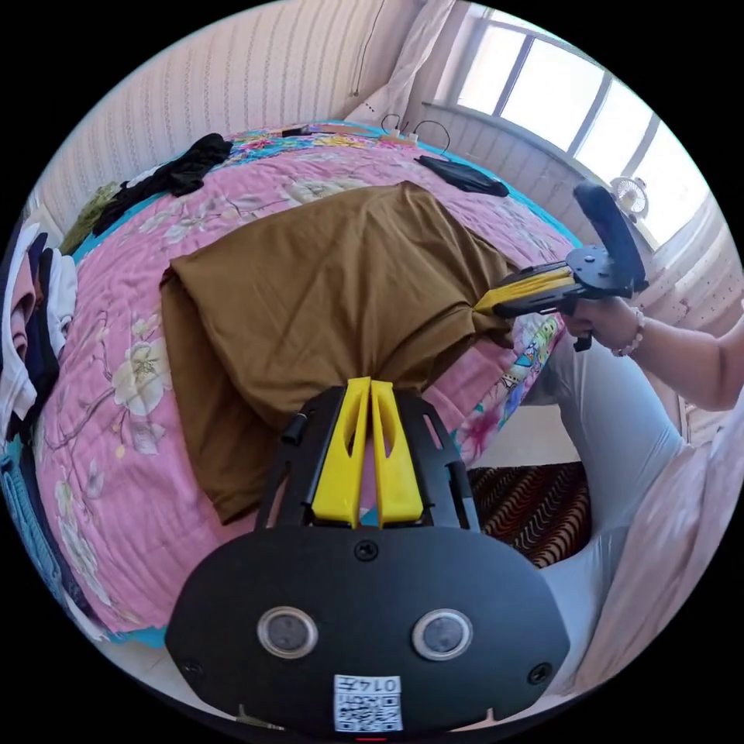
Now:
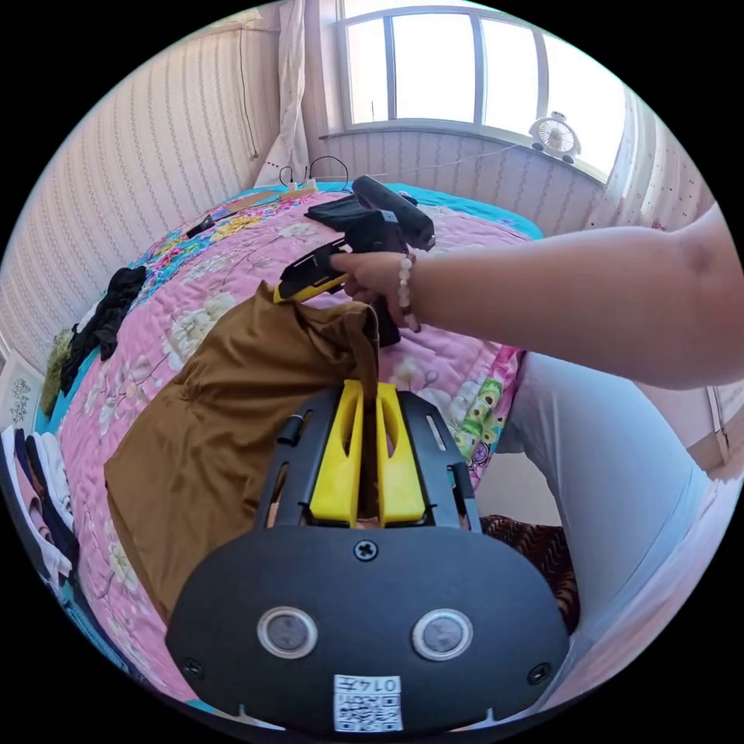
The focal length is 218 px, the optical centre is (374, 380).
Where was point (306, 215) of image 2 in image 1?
[417, 160]
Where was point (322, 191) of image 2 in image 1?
[420, 148]
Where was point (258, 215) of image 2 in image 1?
[361, 142]
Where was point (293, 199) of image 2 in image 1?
[393, 143]
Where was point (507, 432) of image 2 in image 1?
[544, 372]
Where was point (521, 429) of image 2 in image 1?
[558, 369]
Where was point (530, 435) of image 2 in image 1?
[565, 373]
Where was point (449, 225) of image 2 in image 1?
[531, 221]
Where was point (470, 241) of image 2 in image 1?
[545, 238]
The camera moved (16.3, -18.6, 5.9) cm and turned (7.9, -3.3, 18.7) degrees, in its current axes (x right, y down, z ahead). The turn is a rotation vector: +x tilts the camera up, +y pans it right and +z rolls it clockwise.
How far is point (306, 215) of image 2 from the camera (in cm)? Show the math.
Match in image 1: (417, 160)
Lens distortion: too large to triangulate
Estimated depth ~ 58.3 cm
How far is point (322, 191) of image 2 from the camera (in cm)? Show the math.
Match in image 1: (420, 148)
Lens distortion: too large to triangulate
Estimated depth ~ 80.5 cm
